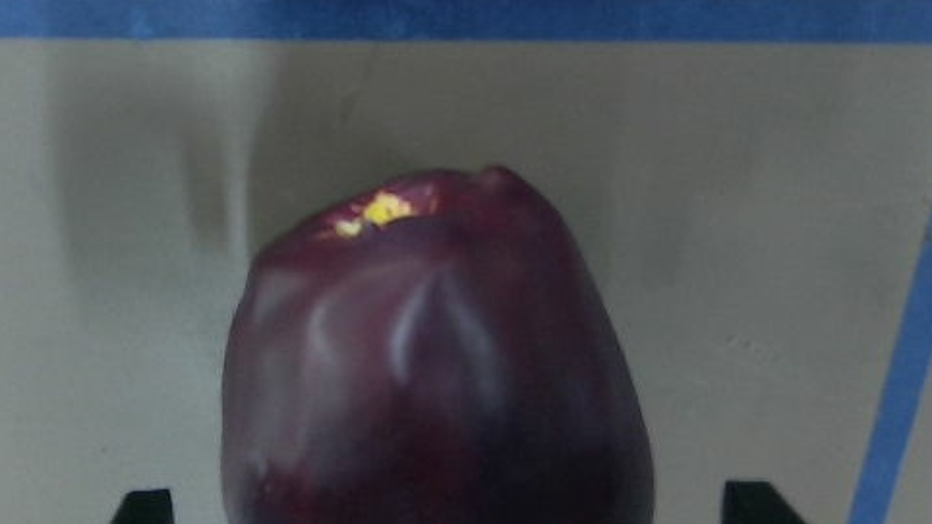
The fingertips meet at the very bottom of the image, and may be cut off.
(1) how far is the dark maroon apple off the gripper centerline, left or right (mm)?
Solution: 3 millimetres left or so.
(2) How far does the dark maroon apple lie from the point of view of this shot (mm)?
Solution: Around 131 millimetres.
